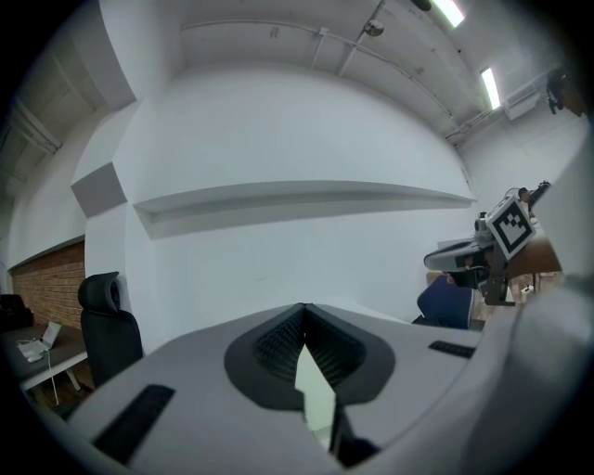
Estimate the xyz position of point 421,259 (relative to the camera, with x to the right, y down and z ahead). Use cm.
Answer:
(111.6, 20.3, 102.4)

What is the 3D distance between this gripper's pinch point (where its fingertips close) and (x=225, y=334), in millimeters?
68

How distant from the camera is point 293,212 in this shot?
77.1 centimetres

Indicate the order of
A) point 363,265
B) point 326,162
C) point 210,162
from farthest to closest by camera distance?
1. point 363,265
2. point 326,162
3. point 210,162

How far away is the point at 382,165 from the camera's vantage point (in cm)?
83.1

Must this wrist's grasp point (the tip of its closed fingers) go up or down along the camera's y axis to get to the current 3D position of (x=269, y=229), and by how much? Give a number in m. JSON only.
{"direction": "up", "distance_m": 0.092}

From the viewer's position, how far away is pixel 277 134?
651 mm

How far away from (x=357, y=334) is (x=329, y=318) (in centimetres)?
2.4

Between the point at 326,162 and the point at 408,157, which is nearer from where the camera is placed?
the point at 326,162

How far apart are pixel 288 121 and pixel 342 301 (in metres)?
1.103

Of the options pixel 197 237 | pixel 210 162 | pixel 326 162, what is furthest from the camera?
pixel 326 162

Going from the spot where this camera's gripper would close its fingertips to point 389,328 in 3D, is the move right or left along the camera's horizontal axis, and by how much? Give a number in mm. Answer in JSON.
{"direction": "right", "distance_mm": 42}

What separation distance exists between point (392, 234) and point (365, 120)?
38.33 inches

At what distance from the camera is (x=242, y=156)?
0.581 m

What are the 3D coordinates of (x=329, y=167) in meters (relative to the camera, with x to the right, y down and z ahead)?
(0.161, -0.374, 0.696)

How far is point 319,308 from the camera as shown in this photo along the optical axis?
3.83 inches

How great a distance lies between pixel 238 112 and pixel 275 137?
0.301 m

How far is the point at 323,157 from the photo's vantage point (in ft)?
2.294

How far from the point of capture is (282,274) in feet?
2.292

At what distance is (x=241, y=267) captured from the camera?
65.2 cm

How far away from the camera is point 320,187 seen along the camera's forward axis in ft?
2.475

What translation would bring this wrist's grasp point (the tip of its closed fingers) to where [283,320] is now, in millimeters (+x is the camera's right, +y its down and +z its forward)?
(-18, 1, -28)

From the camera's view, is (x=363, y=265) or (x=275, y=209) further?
(x=363, y=265)

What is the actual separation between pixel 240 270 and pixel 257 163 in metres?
0.518

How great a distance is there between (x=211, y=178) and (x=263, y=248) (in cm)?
40.9

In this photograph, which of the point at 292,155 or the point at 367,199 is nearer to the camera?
the point at 292,155

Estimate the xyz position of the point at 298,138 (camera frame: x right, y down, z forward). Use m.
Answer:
(-0.003, -0.544, 0.679)
